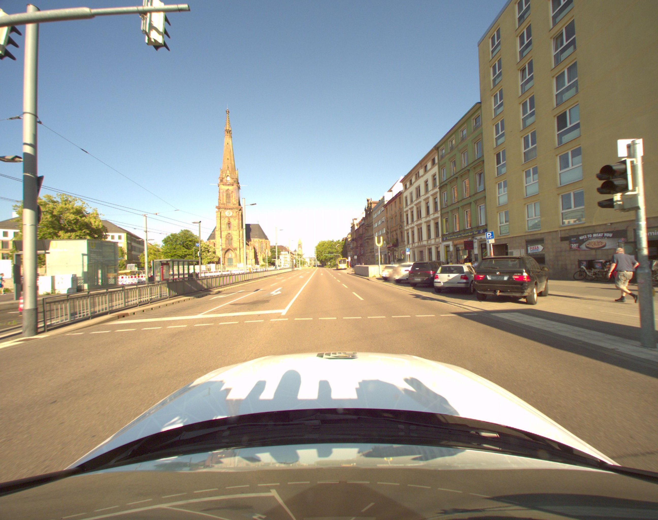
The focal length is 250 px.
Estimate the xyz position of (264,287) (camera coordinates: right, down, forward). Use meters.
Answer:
(-5.49, 2.27, 19.70)

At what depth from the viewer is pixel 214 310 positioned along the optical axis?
9.31 m

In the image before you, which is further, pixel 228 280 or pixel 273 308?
pixel 228 280

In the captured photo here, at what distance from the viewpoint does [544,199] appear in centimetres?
1803

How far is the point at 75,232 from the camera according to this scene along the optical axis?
61291mm

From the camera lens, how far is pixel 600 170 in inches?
176

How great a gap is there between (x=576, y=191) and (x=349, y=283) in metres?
16.2

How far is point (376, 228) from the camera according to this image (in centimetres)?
7021

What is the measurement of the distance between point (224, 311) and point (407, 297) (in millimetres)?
7516

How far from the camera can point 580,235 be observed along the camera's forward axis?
616 inches

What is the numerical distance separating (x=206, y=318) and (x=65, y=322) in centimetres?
411

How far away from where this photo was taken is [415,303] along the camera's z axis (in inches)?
372

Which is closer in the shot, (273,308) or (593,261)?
(273,308)

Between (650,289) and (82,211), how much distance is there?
321 feet

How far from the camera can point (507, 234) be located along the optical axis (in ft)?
71.5

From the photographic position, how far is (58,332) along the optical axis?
23.1ft

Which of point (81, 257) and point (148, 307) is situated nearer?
point (148, 307)

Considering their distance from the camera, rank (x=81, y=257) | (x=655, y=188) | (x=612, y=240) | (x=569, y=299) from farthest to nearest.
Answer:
(x=81, y=257) → (x=612, y=240) → (x=655, y=188) → (x=569, y=299)

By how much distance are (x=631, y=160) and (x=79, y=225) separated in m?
88.1

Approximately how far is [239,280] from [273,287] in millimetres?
6969

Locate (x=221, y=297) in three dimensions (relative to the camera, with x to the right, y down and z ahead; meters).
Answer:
(-6.31, 2.17, 13.81)

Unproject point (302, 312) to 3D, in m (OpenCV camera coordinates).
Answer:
(-0.98, 1.70, 7.89)

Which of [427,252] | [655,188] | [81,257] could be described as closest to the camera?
[655,188]
